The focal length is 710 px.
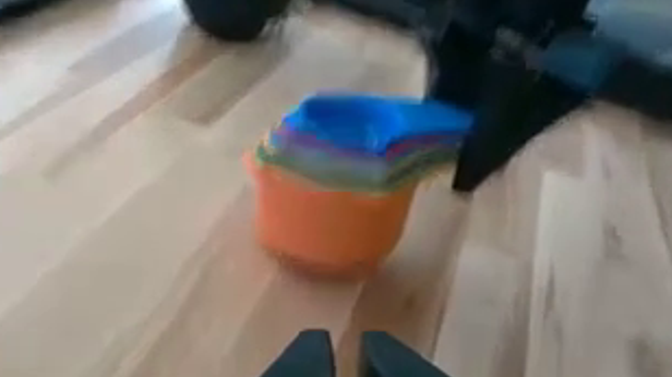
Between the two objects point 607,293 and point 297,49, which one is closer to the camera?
point 607,293

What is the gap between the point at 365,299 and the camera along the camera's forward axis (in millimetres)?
360

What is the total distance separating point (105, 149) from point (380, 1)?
43.7 cm

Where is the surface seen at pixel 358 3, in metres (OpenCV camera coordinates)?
(0.022, -0.195, 0.768)

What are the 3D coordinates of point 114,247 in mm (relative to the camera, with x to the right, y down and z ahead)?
(-110, 29, 342)

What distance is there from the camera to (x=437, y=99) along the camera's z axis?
0.396 metres

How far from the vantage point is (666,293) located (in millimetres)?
443

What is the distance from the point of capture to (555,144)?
0.602 metres

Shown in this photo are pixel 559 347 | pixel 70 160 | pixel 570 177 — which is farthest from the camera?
pixel 570 177

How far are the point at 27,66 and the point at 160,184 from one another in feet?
0.529

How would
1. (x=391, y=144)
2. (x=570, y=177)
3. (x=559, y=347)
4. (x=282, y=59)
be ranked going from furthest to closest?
1. (x=282, y=59)
2. (x=570, y=177)
3. (x=559, y=347)
4. (x=391, y=144)

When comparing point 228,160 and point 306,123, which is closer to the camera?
point 306,123

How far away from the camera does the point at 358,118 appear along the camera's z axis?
35.7 centimetres

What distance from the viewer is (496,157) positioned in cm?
37.3

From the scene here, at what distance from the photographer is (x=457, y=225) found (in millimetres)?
448

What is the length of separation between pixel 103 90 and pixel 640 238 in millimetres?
381

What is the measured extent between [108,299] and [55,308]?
0.077ft

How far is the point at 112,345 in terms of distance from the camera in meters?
0.289

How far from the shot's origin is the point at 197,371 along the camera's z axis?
0.946 feet

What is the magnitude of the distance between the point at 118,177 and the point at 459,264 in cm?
20.1

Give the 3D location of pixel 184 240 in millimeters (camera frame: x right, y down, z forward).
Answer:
(-79, 28, 362)

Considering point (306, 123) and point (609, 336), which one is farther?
point (609, 336)

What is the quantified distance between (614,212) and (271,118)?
0.255 meters
